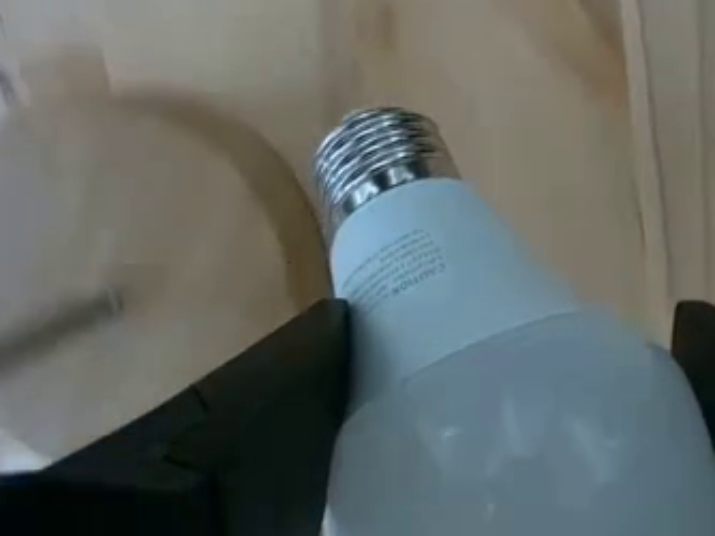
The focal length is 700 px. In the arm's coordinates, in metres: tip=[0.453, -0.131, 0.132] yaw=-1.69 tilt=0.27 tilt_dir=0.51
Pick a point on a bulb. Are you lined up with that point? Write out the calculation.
Bulb: at (523, 468)
Where the gripper would land: (515, 330)
Error right in the image ≈ 0.003 m
Error up in the image ≈ -0.010 m
Image right, in the arm's axes = (cos(yaw), sin(yaw)) = (cos(-1.69), sin(-1.69)) = (-0.119, -0.993)
Image up, in the arm's axes = (-sin(yaw), cos(yaw)) = (0.993, -0.119)
Move = error right * image right + error up * image up = 0.003 * (-0.119, -0.993) + (-0.010) * (0.993, -0.119) = (-0.010, -0.002) m
New position = tip + move = (0.453, -0.131) + (-0.010, -0.002) = (0.443, -0.133) m
Length of the move = sqrt((-0.010)^2 + (-0.002)^2) = 0.010 m
Lined up (within 0.02 m)? 0.010 < 0.02, so yes
